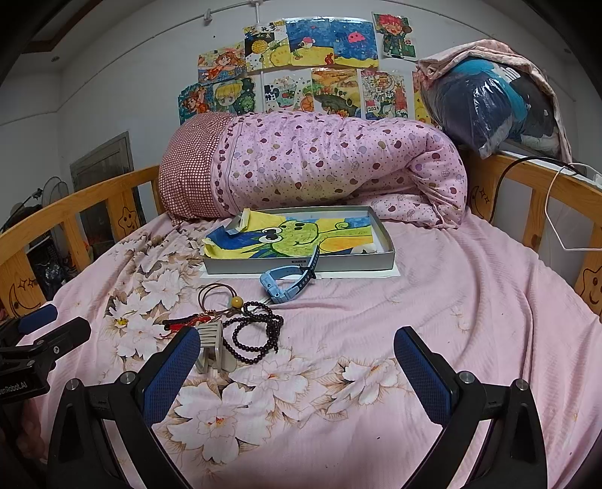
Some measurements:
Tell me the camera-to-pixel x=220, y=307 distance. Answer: About 32.6 cm from the camera.
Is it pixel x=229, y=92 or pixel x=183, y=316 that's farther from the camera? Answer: Pixel x=229, y=92 sits farther back.
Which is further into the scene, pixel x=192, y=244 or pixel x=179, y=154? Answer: It's pixel x=179, y=154.
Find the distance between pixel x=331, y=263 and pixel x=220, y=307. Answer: Around 19.0 cm.
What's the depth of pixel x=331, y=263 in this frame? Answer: Looks like 38.0 cm.
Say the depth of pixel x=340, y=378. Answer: The camera is 21.1 cm from pixel x=340, y=378.
